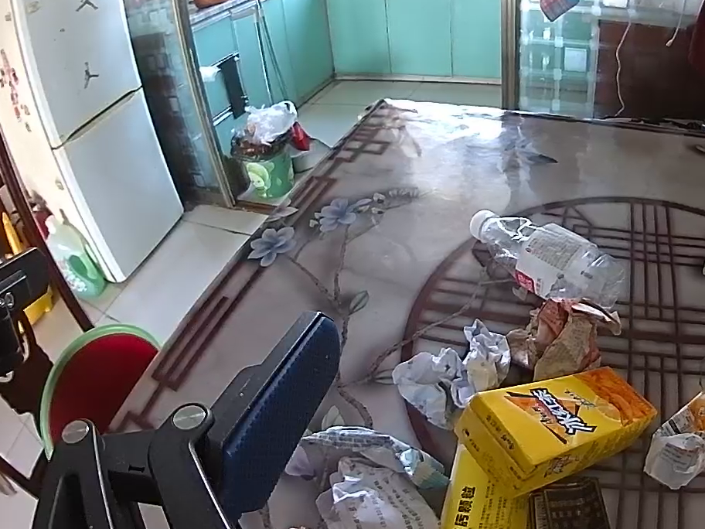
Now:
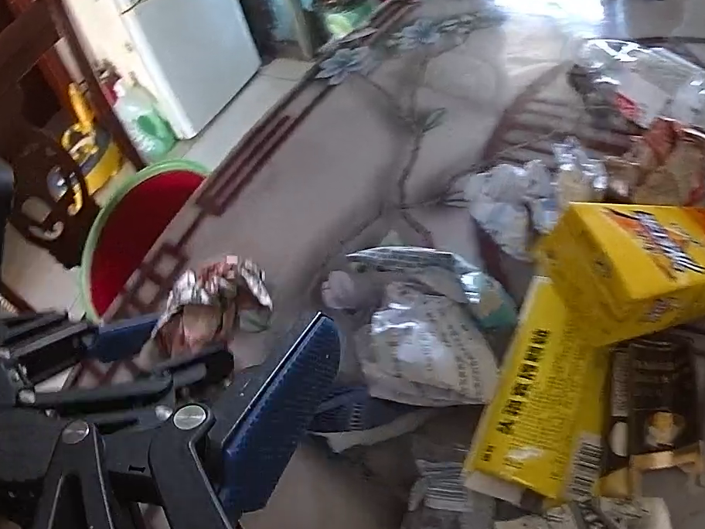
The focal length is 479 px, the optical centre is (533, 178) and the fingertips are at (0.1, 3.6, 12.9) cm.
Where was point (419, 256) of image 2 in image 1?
[362, 438]
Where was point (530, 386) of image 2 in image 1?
out of view
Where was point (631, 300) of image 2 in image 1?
[531, 465]
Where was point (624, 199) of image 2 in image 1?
[525, 372]
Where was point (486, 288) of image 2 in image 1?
[418, 462]
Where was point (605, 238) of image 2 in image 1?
[507, 419]
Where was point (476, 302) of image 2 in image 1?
[411, 473]
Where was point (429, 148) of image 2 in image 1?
[356, 330]
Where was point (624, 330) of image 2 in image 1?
[533, 484]
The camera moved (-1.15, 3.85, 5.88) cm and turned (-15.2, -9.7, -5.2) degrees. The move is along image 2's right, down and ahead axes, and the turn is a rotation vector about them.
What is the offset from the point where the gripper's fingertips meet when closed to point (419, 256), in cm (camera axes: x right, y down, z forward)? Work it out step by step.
In image 1: (362, 438)
Lens distortion: too large to triangulate
Estimated depth: about 23.2 cm
Right of the camera: about -5.7 cm
Down from the camera: about 3.9 cm
From the fingertips = (right, down, depth) - fingertips = (-5.7, 3.9, 23.2) - (0.1, 3.6, 12.9) = (-5.8, 0.3, 10.3) cm
Between the fingers? no
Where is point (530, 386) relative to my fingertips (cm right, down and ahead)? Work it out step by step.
In image 1: out of view, so can't triangulate
Estimated depth: about 20.7 cm
Right of the camera: about -0.2 cm
Down from the camera: about 9.6 cm
From the fingertips = (right, down, depth) - fingertips = (-0.2, 9.6, 20.7) - (0.1, 3.6, 12.9) = (-0.3, 6.0, 7.8) cm
Between the fingers? no
